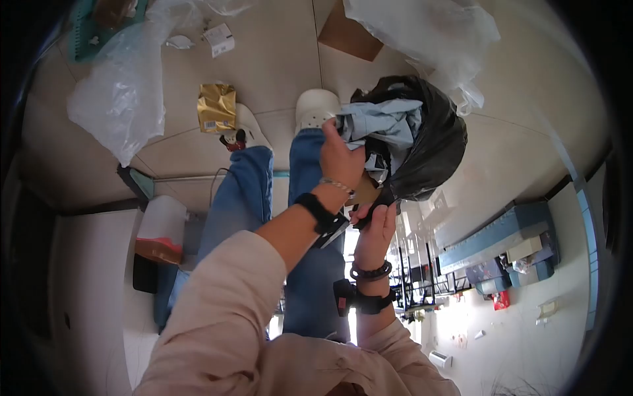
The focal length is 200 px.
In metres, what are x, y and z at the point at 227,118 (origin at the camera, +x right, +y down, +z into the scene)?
(-0.203, -0.211, 0.432)

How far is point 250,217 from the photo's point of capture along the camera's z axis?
0.455m

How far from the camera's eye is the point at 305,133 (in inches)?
19.88

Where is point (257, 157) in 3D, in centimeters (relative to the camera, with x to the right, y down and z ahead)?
(-14.1, -12.6, 51.6)

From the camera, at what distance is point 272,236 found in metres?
0.265

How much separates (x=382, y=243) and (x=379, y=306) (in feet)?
0.354

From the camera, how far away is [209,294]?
15.7 centimetres

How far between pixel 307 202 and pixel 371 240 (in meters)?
0.109

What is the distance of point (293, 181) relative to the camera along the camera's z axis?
0.528m

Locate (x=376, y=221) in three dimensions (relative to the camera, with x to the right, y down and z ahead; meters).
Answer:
(0.095, 0.024, 0.284)

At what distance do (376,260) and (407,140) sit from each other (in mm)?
205

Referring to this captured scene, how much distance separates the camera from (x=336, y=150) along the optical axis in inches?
11.62

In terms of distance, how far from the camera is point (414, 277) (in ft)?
10.922

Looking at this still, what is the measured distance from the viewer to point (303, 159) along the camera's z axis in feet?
1.715

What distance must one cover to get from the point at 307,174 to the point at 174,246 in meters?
0.779

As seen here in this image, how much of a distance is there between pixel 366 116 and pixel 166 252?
3.264ft

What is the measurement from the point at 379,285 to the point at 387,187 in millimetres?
151

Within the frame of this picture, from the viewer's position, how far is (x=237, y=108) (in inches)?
17.37
